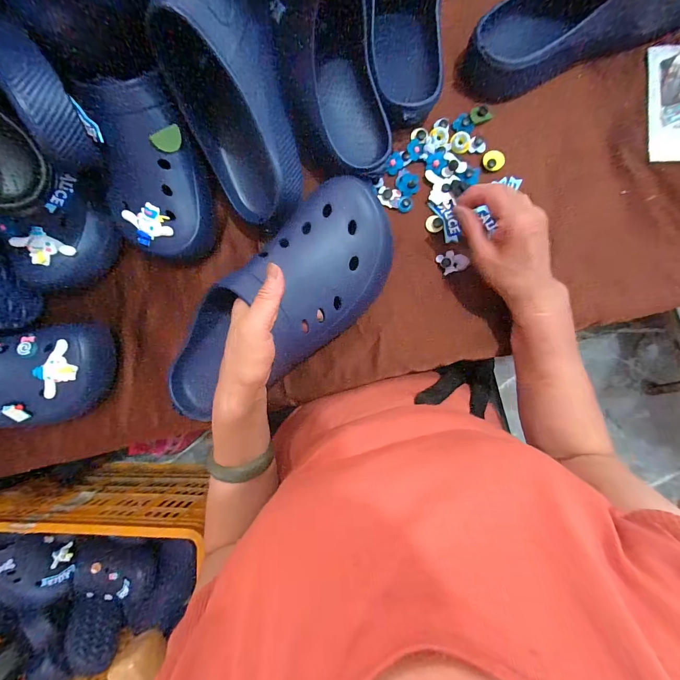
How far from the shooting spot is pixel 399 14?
0.361 meters

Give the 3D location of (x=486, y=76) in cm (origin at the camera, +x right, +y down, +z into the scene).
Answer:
(17.8, -32.0, 39.0)

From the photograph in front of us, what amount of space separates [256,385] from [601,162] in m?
0.481

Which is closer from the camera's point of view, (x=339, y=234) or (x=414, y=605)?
(x=414, y=605)

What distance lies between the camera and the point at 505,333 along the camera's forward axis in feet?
1.182

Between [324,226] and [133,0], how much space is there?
0.232m

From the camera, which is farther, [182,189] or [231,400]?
[182,189]

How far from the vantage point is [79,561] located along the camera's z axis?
74.5 centimetres

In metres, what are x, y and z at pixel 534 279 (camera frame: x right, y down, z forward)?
(0.179, -0.056, 0.296)

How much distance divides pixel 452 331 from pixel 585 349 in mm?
852

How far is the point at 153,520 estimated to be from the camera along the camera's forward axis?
0.651 m

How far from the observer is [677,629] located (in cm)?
14.6

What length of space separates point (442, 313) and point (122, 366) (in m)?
0.387

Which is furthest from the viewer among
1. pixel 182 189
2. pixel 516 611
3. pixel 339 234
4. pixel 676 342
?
pixel 676 342

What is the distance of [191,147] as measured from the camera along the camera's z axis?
347 millimetres

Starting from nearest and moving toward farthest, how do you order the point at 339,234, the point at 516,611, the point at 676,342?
the point at 516,611
the point at 339,234
the point at 676,342

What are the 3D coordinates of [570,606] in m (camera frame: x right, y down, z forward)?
(0.111, 0.128, 0.155)

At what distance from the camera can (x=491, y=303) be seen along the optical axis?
36.4 centimetres

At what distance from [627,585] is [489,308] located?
0.848 ft

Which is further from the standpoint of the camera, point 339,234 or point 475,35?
point 475,35

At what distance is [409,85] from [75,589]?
45.95 inches

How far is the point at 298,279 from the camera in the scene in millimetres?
299

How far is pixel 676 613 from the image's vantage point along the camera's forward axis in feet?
0.493
